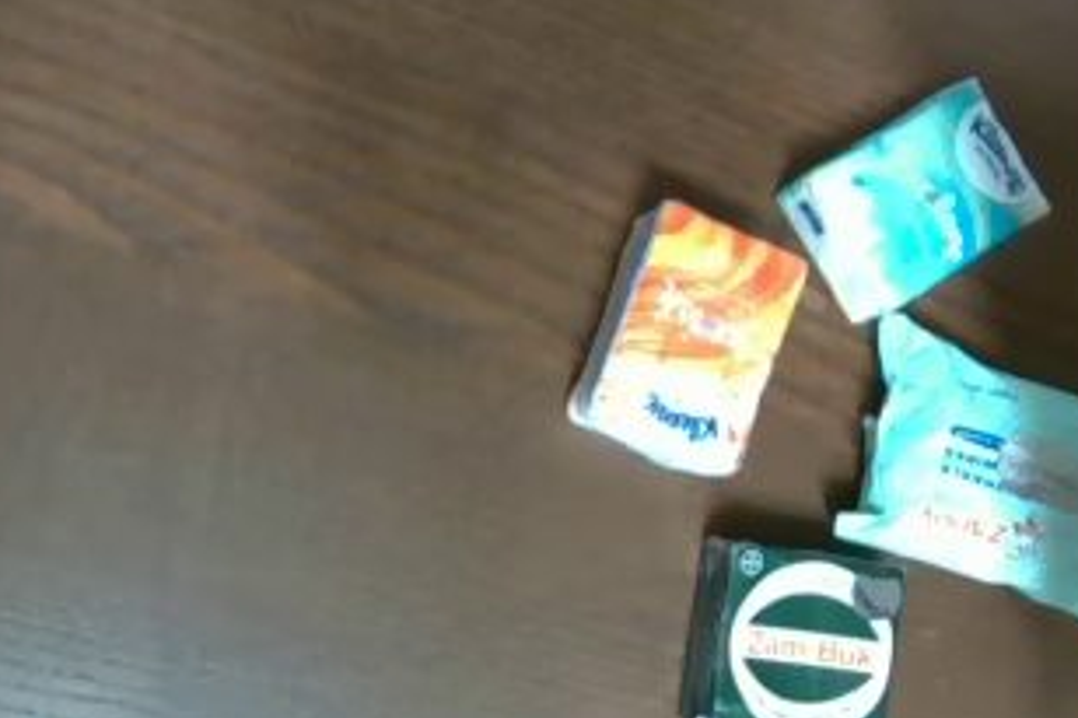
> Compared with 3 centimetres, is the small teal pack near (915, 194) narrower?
no
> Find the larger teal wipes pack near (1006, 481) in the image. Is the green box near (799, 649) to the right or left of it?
left
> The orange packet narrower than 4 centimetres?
no
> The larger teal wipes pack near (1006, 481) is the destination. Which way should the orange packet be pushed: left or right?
right
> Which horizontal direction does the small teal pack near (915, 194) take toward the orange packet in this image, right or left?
left
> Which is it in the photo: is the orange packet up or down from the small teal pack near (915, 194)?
down
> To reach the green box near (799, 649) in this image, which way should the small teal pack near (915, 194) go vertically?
down
